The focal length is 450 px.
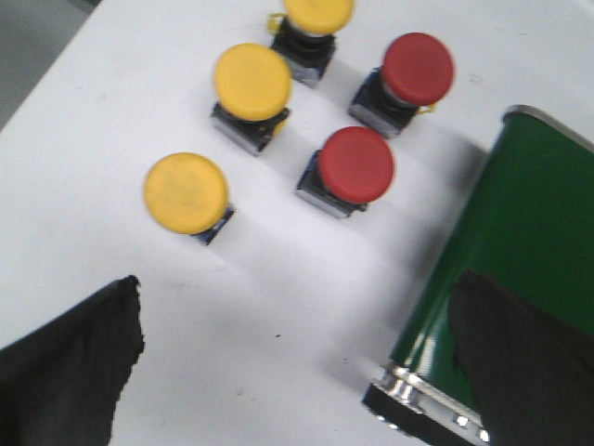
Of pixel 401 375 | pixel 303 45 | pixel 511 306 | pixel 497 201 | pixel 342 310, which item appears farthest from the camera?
pixel 342 310

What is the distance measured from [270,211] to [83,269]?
11.3 centimetres

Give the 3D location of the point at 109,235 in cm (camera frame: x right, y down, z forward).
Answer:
(-11.1, 2.0, 26.9)

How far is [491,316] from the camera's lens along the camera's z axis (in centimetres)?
9.2

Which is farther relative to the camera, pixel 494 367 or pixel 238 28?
pixel 238 28

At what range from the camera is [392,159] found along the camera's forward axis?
0.730ft

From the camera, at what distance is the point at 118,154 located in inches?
10.90

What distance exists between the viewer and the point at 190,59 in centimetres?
29.2

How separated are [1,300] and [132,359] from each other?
0.671 ft

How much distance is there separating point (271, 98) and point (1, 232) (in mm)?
175

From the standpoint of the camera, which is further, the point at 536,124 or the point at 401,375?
the point at 536,124

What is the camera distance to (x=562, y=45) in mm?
333

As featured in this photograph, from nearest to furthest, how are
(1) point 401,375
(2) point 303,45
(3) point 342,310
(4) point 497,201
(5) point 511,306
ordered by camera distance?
(5) point 511,306 → (1) point 401,375 → (4) point 497,201 → (2) point 303,45 → (3) point 342,310

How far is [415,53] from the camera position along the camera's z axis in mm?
232

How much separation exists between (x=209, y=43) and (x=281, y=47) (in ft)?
0.181

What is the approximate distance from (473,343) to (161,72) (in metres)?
0.252

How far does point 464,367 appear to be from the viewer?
102 mm

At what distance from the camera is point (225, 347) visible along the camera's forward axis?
26.9 cm

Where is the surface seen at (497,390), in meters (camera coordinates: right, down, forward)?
(0.038, 0.036, 0.088)

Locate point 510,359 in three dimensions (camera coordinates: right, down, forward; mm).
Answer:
(39, 29, 85)

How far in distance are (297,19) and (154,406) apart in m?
0.224

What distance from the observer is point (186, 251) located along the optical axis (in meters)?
0.274

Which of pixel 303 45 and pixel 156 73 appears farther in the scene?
pixel 156 73
